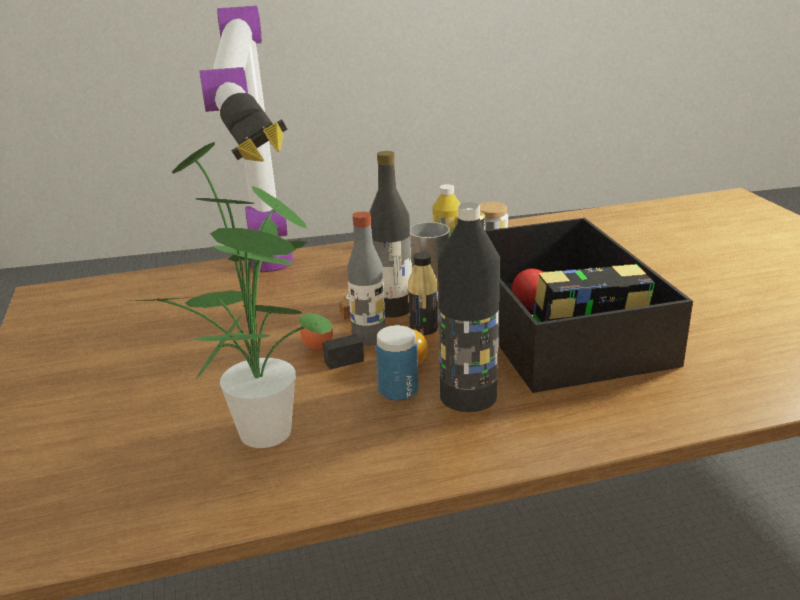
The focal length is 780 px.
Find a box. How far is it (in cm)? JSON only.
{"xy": [590, 292], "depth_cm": 123.7}
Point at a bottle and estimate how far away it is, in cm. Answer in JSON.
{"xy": [468, 315], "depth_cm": 110.0}
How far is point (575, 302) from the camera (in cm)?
124.0
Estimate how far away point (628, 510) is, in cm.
206.0
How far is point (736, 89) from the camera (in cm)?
392.5
